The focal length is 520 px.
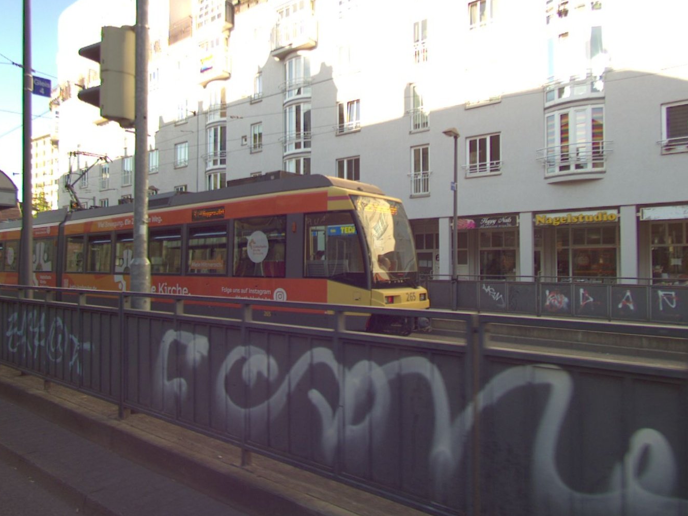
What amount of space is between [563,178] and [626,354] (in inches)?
438

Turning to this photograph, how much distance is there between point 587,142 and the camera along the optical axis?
18416mm

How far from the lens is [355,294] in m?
9.53

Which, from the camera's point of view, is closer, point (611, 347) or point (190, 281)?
point (611, 347)

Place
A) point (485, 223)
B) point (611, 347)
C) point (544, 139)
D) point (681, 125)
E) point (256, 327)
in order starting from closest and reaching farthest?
point (611, 347) < point (256, 327) < point (681, 125) < point (544, 139) < point (485, 223)

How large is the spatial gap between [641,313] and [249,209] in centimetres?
819

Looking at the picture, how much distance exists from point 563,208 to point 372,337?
38.5 ft

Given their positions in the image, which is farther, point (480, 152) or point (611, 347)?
point (480, 152)

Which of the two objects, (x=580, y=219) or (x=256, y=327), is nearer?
(x=256, y=327)

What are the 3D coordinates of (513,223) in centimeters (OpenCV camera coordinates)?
(641, -130, 2020)

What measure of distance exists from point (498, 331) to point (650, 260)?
1287cm

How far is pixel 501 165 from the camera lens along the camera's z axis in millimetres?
20304

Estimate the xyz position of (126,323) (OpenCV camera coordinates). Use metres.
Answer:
(-5.99, 1.75, 13.78)

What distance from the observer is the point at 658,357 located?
8.60 metres

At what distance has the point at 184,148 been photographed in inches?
1291

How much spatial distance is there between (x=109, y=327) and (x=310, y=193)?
21.7 feet

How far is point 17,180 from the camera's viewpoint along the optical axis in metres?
5.29

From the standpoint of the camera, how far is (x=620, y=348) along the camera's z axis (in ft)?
29.9

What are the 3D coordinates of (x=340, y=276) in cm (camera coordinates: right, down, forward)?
(-9, 35, 988)

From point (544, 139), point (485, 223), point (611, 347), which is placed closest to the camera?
point (611, 347)

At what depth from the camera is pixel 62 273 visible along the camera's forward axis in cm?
1662

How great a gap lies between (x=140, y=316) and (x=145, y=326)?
0.47m

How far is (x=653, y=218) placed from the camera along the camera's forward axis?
1755 centimetres
